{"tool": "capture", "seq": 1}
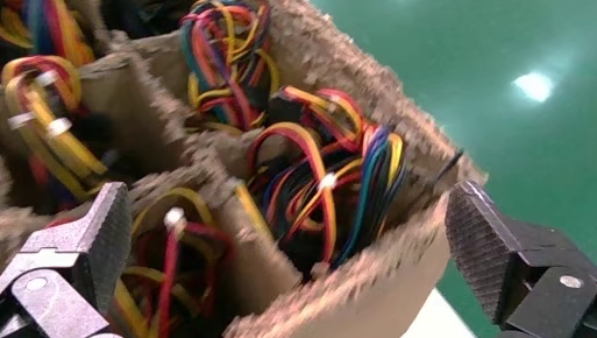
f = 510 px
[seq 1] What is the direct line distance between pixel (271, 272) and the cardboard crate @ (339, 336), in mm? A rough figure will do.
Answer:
about 43mm
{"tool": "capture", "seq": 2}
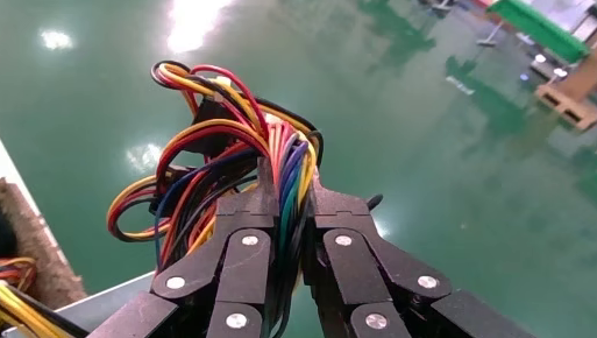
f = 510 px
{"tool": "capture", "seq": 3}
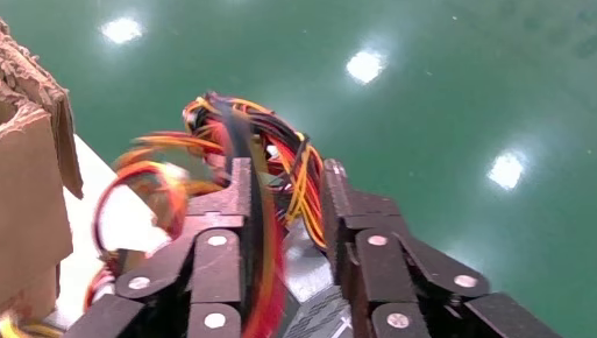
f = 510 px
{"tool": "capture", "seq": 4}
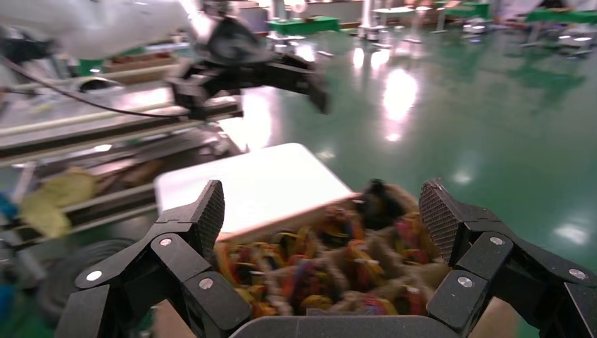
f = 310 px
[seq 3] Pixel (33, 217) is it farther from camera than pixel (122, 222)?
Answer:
nope
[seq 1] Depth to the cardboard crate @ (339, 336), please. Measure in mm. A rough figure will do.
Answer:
about 227mm
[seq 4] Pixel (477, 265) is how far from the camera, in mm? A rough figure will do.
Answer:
about 86mm
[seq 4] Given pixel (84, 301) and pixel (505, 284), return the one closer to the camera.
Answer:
pixel (84, 301)
